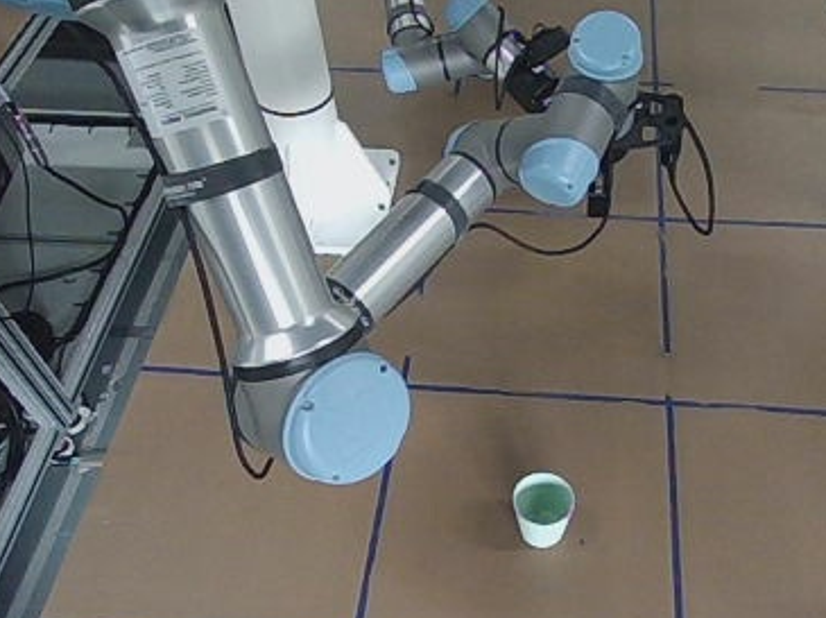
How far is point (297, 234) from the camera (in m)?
0.678
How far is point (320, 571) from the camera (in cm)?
108.4
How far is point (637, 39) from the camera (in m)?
0.855
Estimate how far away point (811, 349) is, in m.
1.301
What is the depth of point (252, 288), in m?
0.670
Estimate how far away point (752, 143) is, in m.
1.583
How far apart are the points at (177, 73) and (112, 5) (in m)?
0.056
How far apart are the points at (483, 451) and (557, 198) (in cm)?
41.8
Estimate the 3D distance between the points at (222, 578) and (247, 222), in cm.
58.2
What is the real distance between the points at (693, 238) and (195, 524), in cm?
91.7
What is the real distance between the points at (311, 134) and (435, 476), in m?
0.582
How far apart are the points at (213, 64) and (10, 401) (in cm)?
173.6
